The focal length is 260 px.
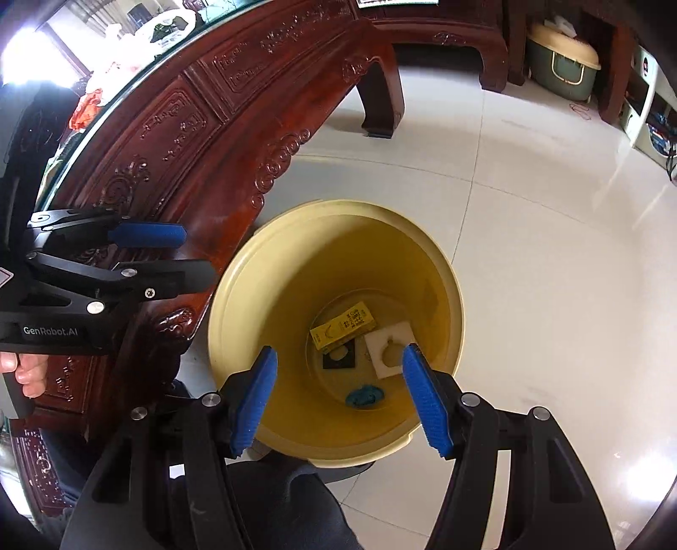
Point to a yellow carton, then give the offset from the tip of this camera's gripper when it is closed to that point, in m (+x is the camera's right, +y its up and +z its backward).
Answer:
(342, 327), offset (0.010, -0.042, -0.347)

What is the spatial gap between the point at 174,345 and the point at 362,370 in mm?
315

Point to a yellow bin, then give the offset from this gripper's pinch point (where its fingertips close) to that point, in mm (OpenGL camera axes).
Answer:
(224, 305), offset (-141, 11, -171)

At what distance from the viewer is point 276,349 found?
39.4 centimetres

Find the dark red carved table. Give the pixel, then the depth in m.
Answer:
(203,126), 0.236 m

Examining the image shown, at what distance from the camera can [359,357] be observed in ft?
1.511

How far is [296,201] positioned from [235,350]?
0.484 m

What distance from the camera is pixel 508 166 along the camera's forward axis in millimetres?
536

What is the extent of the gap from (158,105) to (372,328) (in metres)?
0.472

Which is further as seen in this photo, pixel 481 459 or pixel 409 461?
pixel 409 461

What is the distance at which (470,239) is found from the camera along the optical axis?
50.9cm

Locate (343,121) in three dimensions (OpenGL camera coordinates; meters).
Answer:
(0.022, 0.550, -0.756)

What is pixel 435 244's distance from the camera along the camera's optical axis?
0.241 metres

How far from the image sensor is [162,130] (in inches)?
7.64

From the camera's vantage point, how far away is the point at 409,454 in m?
0.398

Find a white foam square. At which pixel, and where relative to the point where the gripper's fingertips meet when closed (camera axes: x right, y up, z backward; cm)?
[387, 346], offset (8.7, -7.2, -30.8)

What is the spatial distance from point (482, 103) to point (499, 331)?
775 mm

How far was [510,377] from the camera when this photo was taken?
395mm

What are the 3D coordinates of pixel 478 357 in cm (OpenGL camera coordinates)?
(26.9, -13.9, -42.9)

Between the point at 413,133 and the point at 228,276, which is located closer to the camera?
the point at 228,276

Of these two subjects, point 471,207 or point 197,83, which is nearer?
point 197,83

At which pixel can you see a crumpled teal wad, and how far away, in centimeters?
(364, 397), 42.6 centimeters
